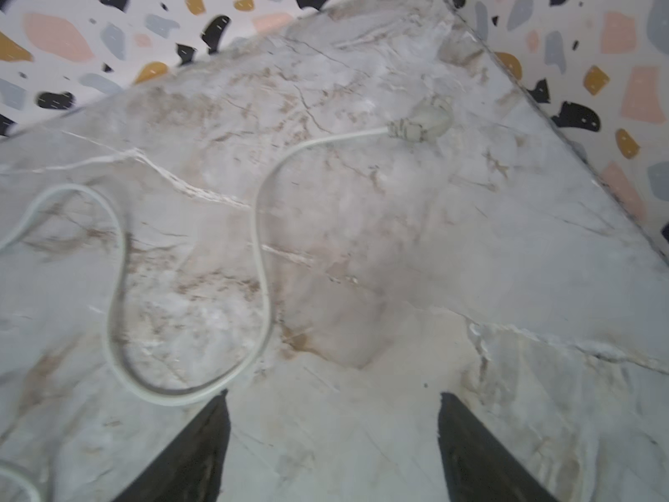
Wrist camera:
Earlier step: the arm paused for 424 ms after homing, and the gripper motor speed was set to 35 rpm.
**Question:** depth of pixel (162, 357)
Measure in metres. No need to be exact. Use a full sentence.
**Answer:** As far as I can tell, pixel (162, 357) is 0.23 m from the camera.

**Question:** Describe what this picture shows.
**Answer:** A pale cable with a connector at its end lies in loose curves on a marbled surface, with a colorful speckled pattern beyond it and two dark gripper fingers at the bottom edge.

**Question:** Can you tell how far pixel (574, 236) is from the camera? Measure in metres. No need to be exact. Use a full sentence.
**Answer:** Pixel (574, 236) lies at roughly 0.22 m from the camera.

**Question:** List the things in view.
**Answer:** A pale cable with a connector end, a marbled surface, a speckled terrazzo-style background and two dark gripper fingers.

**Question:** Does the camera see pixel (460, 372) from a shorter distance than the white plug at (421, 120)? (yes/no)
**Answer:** Yes

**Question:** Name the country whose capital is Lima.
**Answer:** Lima is the capital of Peru.

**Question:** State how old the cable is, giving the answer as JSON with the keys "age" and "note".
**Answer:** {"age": null, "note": "The cable's age can't be told from the photo."}

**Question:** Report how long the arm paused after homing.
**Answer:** 424 ms

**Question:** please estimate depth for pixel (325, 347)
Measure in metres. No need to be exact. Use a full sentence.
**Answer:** The estimated depth of pixel (325, 347) from the camera is 0.22 m.

